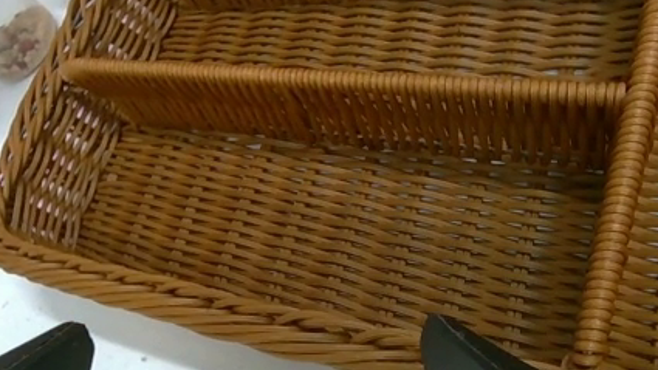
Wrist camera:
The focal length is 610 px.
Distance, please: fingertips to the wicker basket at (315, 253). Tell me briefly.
About 4.8 in from the wicker basket at (315, 253).
